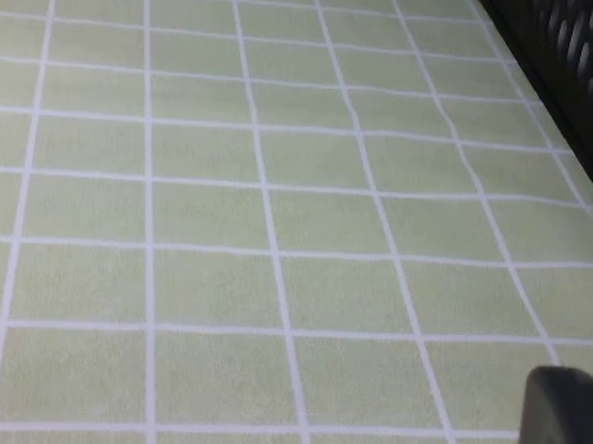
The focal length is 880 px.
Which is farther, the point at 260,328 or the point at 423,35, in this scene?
the point at 423,35

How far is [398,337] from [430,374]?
0.019m

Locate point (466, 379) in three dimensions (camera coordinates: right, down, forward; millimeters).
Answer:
(61, 56, 323)

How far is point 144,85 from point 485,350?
206mm

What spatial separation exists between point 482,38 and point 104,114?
0.795 feet

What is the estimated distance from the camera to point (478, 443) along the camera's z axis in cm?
30.3

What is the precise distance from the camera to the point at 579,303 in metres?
0.365

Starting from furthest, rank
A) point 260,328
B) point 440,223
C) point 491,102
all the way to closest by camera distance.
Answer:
point 491,102 > point 440,223 > point 260,328

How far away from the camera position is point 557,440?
0.331 feet

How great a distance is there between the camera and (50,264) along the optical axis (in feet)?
1.074

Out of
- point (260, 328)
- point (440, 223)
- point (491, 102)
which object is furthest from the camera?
point (491, 102)

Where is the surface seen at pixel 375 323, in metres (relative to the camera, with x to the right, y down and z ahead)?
(0.029, 0.038, 0.335)

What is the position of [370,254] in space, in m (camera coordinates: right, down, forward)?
(0.030, 0.013, 0.364)

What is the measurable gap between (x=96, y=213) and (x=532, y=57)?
0.274 metres

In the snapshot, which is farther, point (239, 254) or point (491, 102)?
point (491, 102)

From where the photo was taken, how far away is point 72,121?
39.6 centimetres

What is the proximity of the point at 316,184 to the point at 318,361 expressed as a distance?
4.00 inches

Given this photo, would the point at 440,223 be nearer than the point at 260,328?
No

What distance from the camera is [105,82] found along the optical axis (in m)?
0.424

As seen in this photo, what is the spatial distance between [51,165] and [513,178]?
21.3 centimetres

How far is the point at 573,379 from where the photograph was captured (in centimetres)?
11.0

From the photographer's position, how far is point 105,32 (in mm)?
459

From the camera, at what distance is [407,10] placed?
54.1cm
